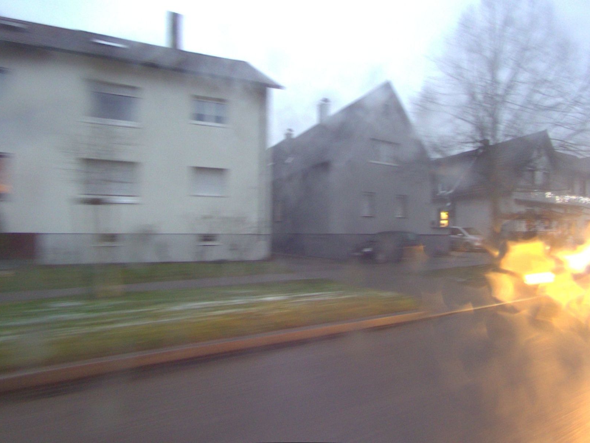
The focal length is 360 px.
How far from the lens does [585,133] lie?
11.1 m

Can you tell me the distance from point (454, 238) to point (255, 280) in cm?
2192

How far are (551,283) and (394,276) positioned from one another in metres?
4.53

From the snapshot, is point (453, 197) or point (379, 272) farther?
point (453, 197)

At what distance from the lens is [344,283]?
29.9ft

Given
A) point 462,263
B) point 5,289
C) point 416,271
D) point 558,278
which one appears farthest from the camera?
point 462,263

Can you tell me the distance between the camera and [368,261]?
15.2 metres

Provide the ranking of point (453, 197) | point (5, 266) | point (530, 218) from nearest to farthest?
point (5, 266) < point (530, 218) < point (453, 197)

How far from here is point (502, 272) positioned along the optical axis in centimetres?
1113

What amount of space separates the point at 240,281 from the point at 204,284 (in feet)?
3.07

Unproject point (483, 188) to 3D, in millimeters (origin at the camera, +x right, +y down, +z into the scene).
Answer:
(7199, -1219, 13753)

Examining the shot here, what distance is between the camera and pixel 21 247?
1237cm

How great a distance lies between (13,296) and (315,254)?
40.8ft

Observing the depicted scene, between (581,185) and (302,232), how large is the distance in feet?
91.5

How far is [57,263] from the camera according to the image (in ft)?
40.6

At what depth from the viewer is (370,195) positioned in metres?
19.1

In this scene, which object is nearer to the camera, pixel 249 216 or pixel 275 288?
pixel 275 288

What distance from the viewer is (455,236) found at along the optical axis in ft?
89.2

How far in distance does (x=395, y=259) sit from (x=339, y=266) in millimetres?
4623

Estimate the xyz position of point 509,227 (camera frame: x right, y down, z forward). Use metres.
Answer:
(15.29, 0.43, 25.69)

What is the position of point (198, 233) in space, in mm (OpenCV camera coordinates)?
(-3870, 460, 14650)

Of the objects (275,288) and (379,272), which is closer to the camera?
(275,288)

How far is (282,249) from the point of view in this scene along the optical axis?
22746mm
